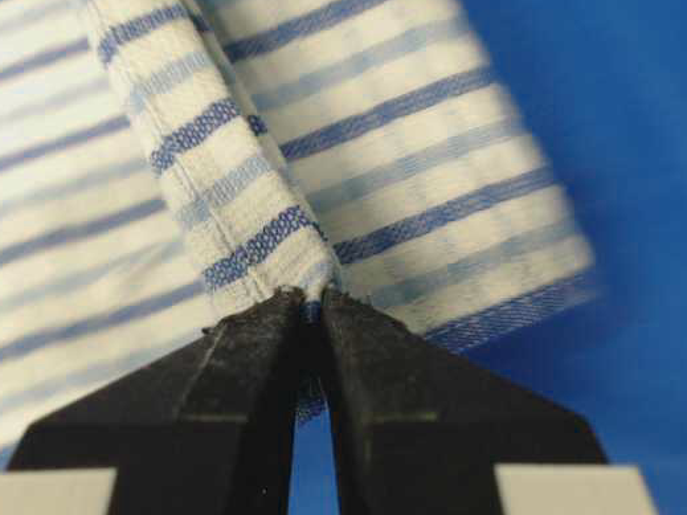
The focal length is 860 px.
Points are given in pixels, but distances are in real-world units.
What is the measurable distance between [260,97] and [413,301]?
0.067m

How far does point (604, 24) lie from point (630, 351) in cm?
8.9

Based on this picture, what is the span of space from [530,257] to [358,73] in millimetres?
65

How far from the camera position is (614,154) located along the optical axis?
22.7cm

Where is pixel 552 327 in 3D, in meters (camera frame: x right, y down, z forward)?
(0.052, 0.017, 0.215)

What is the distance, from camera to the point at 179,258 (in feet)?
0.721

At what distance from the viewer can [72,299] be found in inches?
8.61

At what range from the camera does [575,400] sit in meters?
0.212

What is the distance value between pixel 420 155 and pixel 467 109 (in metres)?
0.018

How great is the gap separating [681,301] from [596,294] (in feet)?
0.069

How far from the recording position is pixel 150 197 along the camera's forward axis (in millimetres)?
224

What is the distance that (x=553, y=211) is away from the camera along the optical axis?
21.7cm

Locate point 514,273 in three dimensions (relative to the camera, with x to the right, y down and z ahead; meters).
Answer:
(0.042, 0.004, 0.213)

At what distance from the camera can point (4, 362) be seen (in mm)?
216

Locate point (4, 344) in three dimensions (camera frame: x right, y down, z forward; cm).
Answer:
(-8.7, 2.2, 21.7)

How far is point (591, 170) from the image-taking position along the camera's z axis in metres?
0.226

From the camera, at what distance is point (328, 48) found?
0.228m

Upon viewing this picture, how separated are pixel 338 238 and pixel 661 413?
90mm
